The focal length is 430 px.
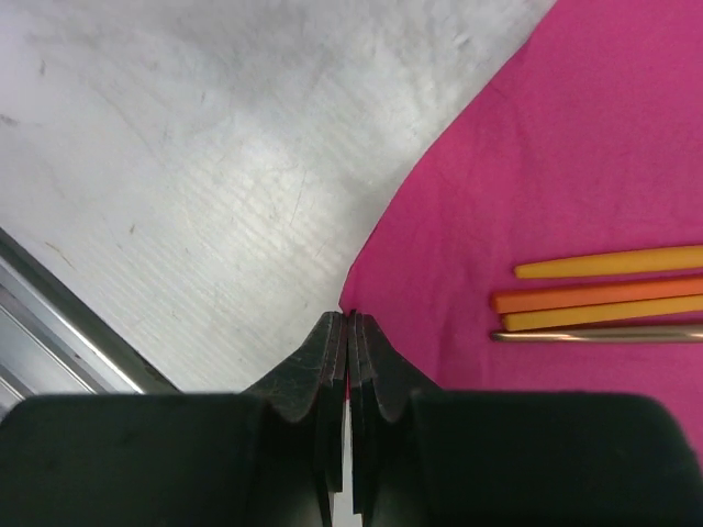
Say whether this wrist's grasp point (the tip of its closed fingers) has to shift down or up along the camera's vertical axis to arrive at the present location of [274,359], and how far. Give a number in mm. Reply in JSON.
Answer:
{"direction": "down", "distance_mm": 23}

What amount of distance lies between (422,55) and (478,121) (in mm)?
31

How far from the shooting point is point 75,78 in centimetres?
17.1

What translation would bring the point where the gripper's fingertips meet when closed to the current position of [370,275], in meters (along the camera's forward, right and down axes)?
(0.022, 0.011, -0.014)

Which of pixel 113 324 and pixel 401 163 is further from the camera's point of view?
pixel 113 324

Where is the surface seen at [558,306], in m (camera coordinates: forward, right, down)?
(0.162, 0.079, 0.017)

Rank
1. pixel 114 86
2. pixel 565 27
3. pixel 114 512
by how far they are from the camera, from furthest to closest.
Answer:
pixel 114 86, pixel 565 27, pixel 114 512

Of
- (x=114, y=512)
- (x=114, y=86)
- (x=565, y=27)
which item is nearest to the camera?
(x=114, y=512)

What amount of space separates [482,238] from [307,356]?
0.303ft

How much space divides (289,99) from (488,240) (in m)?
0.09

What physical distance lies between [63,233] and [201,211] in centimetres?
6.4

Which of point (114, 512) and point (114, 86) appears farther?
point (114, 86)

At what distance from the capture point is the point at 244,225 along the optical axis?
0.17m

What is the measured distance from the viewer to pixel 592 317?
0.525ft

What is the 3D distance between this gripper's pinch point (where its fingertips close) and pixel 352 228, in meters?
0.04

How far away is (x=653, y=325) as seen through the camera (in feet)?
0.53

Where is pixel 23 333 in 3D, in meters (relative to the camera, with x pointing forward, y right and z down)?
(0.196, -0.149, 0.033)

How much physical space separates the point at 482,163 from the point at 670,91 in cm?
6.7

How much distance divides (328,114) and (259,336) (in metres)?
0.09

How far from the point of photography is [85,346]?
0.19m

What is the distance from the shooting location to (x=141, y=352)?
7.46 inches

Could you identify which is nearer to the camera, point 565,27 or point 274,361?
point 565,27

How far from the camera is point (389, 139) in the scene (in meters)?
0.16

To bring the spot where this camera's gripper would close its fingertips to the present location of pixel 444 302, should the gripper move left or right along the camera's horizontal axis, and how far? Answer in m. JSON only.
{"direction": "right", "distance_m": 0.040}

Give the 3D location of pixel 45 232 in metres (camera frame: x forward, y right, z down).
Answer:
(0.184, -0.131, -0.013)

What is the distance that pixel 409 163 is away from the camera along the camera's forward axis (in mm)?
163

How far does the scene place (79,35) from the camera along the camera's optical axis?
167 mm
